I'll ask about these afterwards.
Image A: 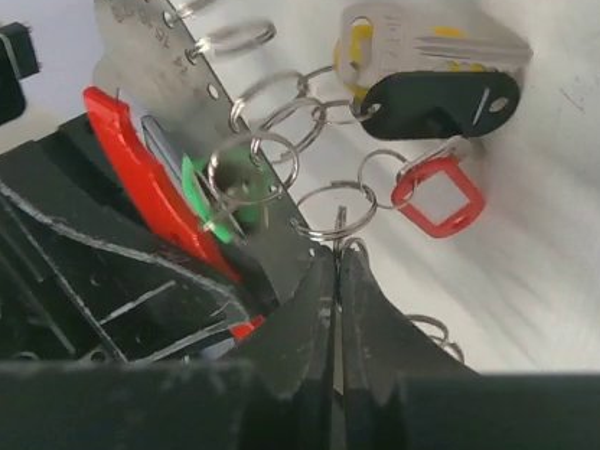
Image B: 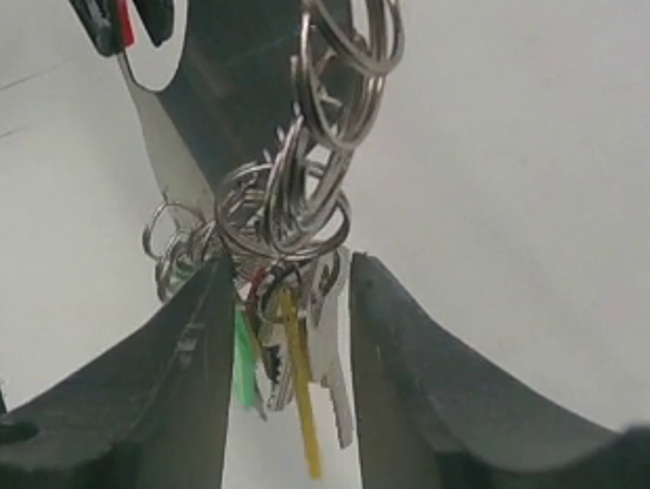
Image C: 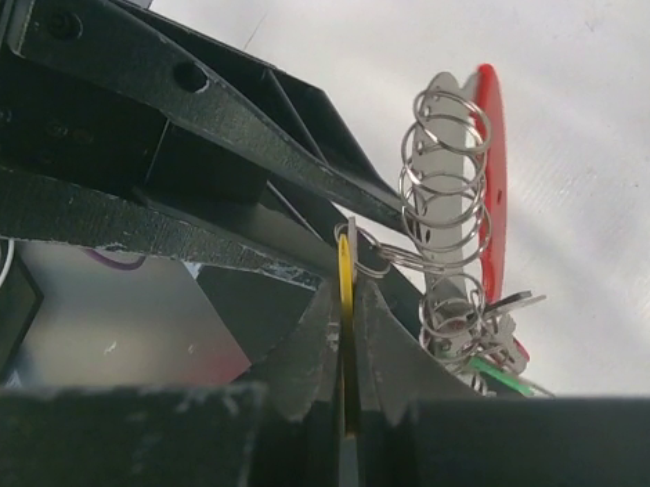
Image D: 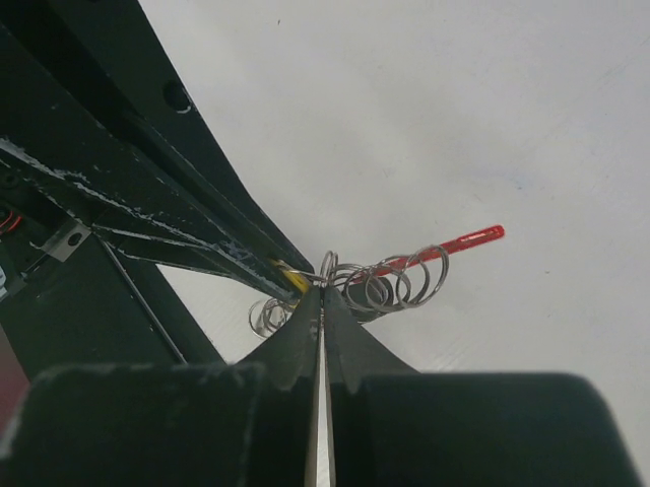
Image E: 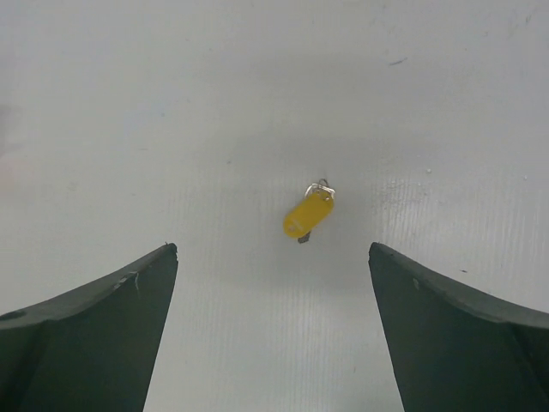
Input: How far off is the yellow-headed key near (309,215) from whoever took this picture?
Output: ~271 mm
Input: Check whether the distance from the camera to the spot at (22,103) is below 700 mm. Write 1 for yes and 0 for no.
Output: 1
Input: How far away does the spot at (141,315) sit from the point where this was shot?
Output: ~108 mm
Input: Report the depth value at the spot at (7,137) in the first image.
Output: ~246 mm
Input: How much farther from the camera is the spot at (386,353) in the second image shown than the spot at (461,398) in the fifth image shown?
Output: 21 mm
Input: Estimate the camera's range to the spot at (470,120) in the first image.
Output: ~159 mm
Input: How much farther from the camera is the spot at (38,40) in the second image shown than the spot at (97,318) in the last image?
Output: 456 mm
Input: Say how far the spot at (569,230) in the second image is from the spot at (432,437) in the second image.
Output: ~385 mm
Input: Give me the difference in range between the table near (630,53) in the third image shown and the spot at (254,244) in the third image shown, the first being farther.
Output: ~182 mm
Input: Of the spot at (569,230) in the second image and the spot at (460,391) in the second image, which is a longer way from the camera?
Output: The spot at (569,230) in the second image
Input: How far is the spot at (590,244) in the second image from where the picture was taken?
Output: ~432 mm
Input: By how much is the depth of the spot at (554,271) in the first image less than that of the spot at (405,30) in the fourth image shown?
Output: 244 mm
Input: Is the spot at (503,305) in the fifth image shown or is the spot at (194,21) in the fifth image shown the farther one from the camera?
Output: The spot at (194,21) in the fifth image shown
